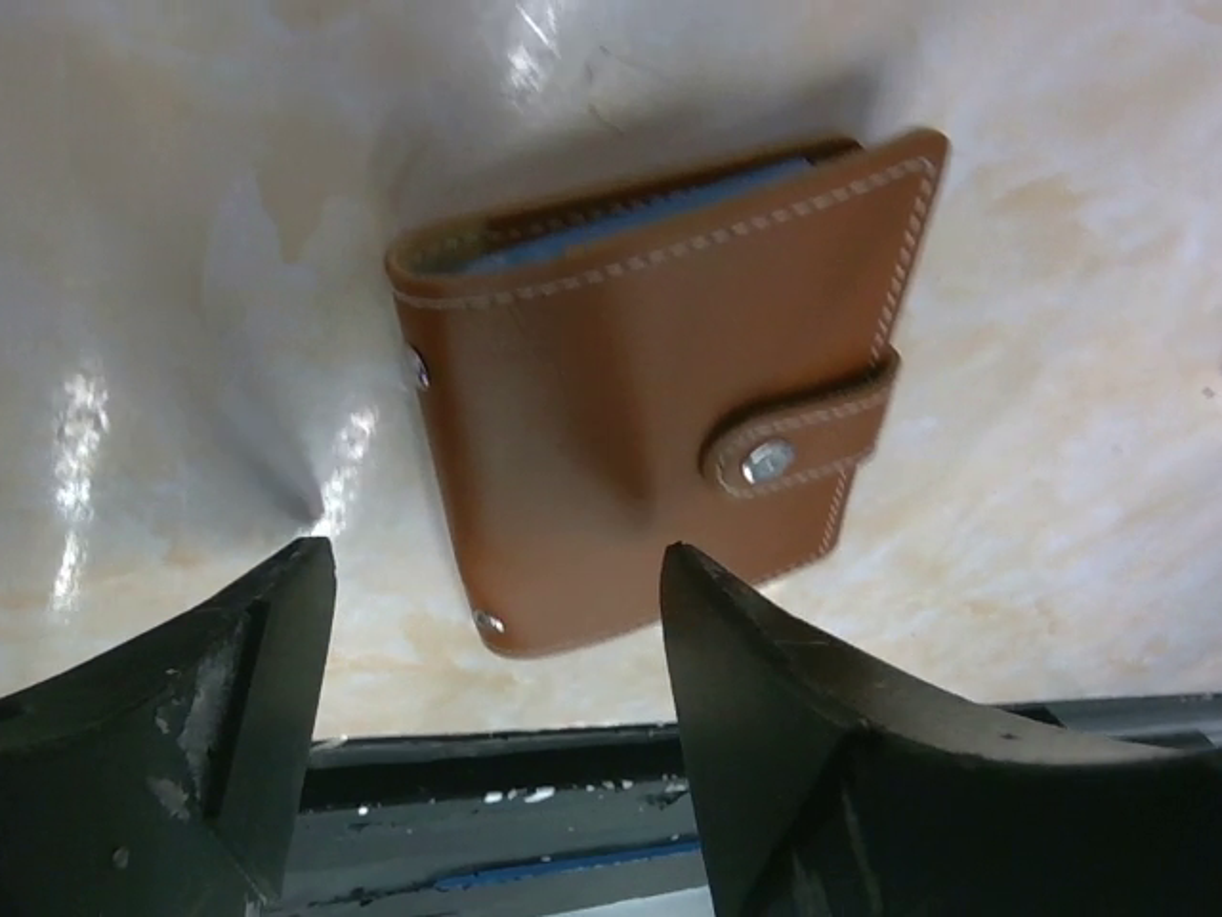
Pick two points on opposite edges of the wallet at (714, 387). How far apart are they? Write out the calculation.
Real size ≈ 7.9 cm
Opposite edges: (432, 451), (893, 348)
Size in pixels = √((893 - 432)² + (451 - 348)²) = 472 px
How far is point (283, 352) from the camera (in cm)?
12.3
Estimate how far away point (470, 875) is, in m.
0.31
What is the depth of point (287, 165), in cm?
10.3
